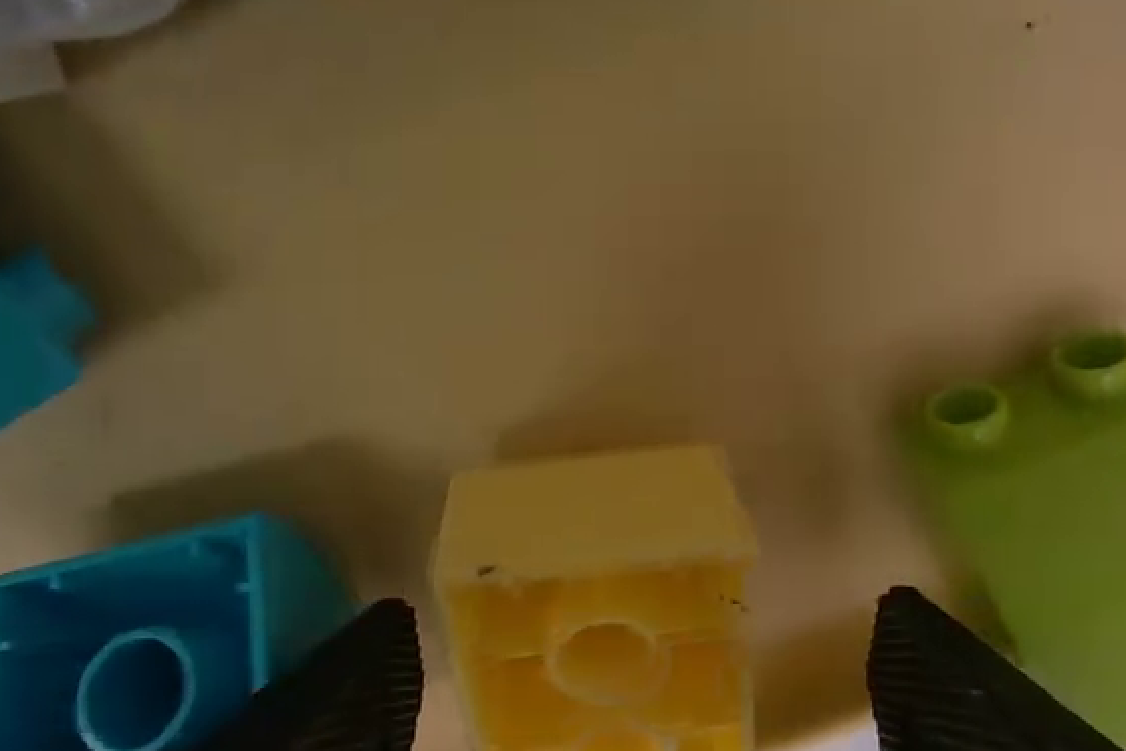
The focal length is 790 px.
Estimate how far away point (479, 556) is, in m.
0.083
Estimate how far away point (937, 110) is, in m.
0.087
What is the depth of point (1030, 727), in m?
0.062
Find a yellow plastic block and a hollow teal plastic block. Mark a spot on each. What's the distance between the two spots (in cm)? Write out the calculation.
Yellow plastic block: at (610, 667), depth ≈ 8.8 cm
Hollow teal plastic block: at (134, 689), depth ≈ 8.2 cm
Offset across the image ≈ 5.0 cm
Depth offset = 8.8 - 8.2 = 0.6 cm
Straight-line distance = sqrt(offset across the image^2 + depth offset^2) = sqrt(5.0^2 + 0.6^2) = 5.0 cm
